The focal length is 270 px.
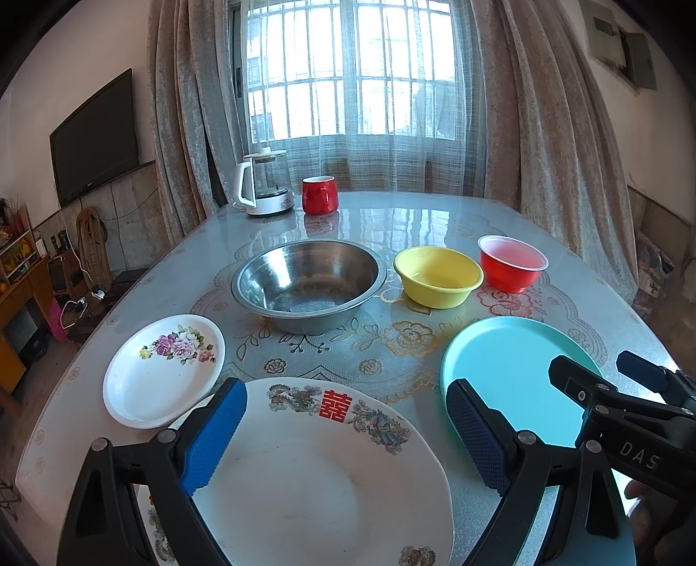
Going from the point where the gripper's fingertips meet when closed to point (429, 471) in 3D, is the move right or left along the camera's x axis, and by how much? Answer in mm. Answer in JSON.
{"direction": "right", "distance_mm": 50}

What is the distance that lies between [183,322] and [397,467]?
0.892ft

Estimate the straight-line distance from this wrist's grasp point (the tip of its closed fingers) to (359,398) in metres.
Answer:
0.058

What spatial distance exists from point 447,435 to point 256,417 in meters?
0.149

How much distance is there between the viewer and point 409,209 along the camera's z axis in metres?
0.653

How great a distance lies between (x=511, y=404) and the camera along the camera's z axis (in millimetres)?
196

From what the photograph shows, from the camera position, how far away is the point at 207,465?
0.072m

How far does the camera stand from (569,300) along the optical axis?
1.044 ft

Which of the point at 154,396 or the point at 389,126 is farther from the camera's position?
the point at 389,126

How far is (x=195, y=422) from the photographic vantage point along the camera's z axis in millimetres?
78

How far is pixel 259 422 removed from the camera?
0.580 ft

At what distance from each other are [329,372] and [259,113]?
4.157 ft

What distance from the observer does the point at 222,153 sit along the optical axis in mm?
872

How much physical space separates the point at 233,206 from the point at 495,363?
79.4 cm

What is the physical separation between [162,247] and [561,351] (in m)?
1.704

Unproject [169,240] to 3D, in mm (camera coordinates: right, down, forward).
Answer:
(-938, -338, 1169)

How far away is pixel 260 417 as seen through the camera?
0.178m

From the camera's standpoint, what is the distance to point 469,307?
0.318m

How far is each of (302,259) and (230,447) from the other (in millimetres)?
258

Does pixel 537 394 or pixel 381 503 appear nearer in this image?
pixel 381 503

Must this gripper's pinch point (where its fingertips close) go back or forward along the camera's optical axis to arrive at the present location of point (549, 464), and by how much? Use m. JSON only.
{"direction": "back", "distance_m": 0.079}

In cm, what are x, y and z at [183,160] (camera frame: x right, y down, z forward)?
(-72.2, -63.7, 89.6)

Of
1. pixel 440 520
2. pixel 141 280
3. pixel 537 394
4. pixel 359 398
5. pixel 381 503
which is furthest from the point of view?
pixel 141 280

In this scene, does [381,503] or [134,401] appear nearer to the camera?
[381,503]

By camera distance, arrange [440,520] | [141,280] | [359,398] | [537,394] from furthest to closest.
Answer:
1. [141,280]
2. [537,394]
3. [359,398]
4. [440,520]

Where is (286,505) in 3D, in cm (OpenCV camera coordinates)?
(-4.1, 13.7, 14.1)

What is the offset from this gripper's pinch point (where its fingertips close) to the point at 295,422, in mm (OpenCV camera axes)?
(-36, 51, 48)
